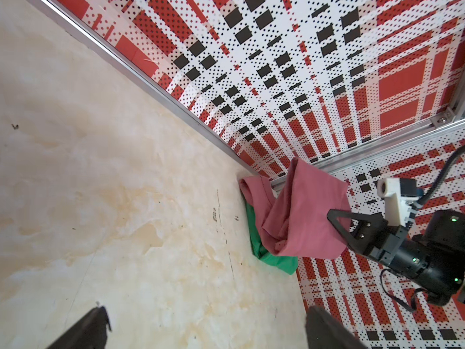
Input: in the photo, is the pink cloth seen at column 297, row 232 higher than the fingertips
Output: yes
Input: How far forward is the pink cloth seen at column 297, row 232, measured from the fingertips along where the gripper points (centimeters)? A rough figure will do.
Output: 25
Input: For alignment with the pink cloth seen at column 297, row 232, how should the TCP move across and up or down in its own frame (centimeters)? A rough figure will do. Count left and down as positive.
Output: (-16, 14)
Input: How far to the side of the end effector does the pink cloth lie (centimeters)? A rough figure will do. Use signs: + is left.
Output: -16
